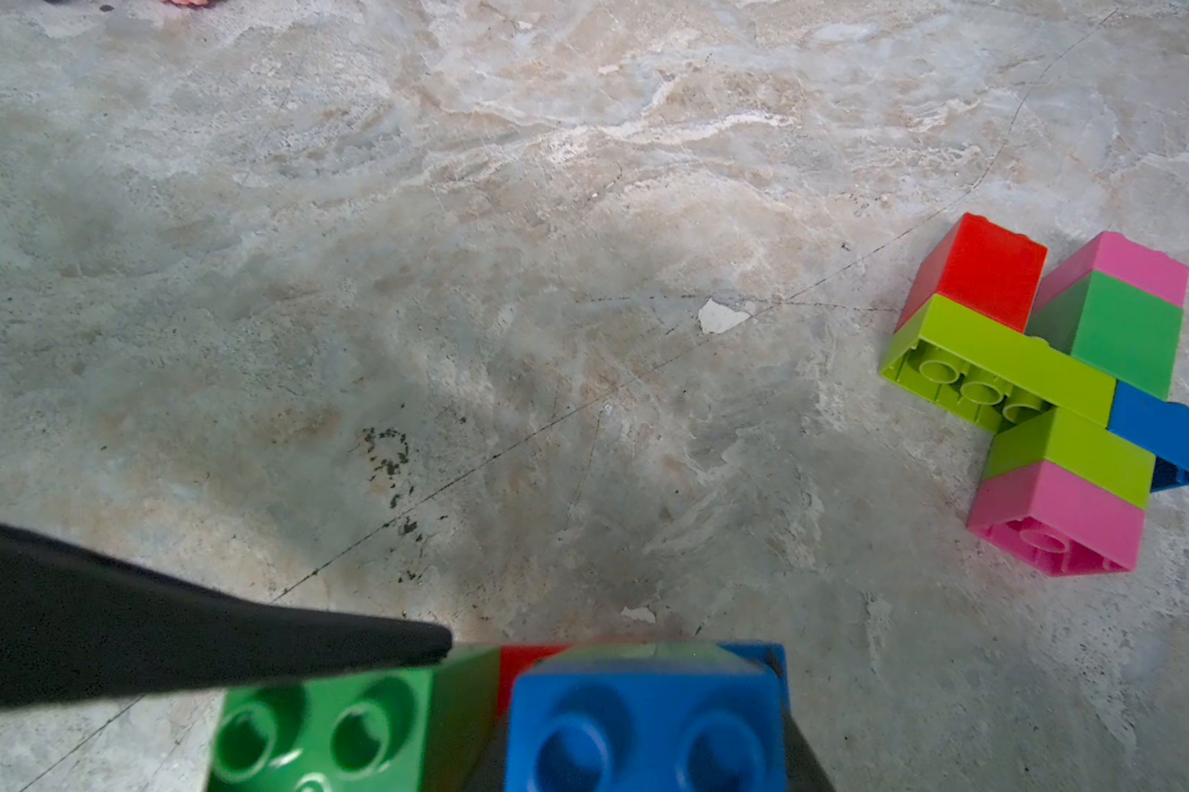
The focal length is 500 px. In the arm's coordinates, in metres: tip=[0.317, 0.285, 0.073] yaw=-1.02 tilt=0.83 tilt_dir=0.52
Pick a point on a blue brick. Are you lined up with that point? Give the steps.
Blue brick: at (643, 729)
Spot straight below the gripper: (636, 687)
Error right in the picture ≈ 0.000 m
Error up in the picture ≈ 0.001 m
Picture right, in the arm's axes = (cos(yaw), sin(yaw)) = (cos(-1.02), sin(-1.02)) = (0.523, -0.852)
Picture up, in the arm's axes = (-sin(yaw), cos(yaw)) = (0.852, 0.523)
Move = error right × picture right + error up × picture up = 0.000 × (0.523, -0.852) + 0.001 × (0.852, 0.523) = (0.001, 0.001) m
Goal = tip + move = (0.317, 0.285) + (0.001, 0.001) = (0.318, 0.286) m
Distance to move = √(0.001² + 0.001²) = 0.001 m
Lined up (within 0.02 m)? 0.001 < 0.02, so yes
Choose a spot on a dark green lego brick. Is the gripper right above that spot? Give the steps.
Dark green lego brick: at (1109, 324)
Spot straight below the gripper: (636, 687)
Error right in the picture ≈ 0.175 m
Error up in the picture ≈ 0.106 m
Picture right, in the arm's axes = (cos(yaw), sin(yaw)) = (cos(-1.02), sin(-1.02)) = (0.523, -0.852)
Picture up, in the arm's axes = (-sin(yaw), cos(yaw)) = (0.852, 0.523)
Move = error right × picture right + error up × picture up = 0.175 × (0.523, -0.852) + 0.106 × (0.852, 0.523) = (0.182, -0.094) m
Goal = tip + move = (0.317, 0.285) + (0.182, -0.094) = (0.499, 0.191) m
Distance to move = √(0.182² + (-0.094)²) = 0.205 m
Lined up (within 0.02 m)? 0.205 ≥ 0.02, so no
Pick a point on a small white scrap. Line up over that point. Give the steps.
Small white scrap: at (721, 319)
Spot straight below the gripper: (636, 687)
Error right in the picture ≈ 0.039 m
Error up in the picture ≈ 0.121 m
Picture right, in the arm's axes = (cos(yaw), sin(yaw)) = (cos(-1.02), sin(-1.02)) = (0.523, -0.852)
Picture up, in the arm's axes = (-sin(yaw), cos(yaw)) = (0.852, 0.523)
Move = error right × picture right + error up × picture up = 0.039 × (0.523, -0.852) + 0.121 × (0.852, 0.523) = (0.123, 0.030) m
Goal = tip + move = (0.317, 0.285) + (0.123, 0.030) = (0.440, 0.315) m
Distance to move = √(0.123² + 0.030²) = 0.127 m
Lined up before the move (within 0.02 m)? 0.127 ≥ 0.02, so no
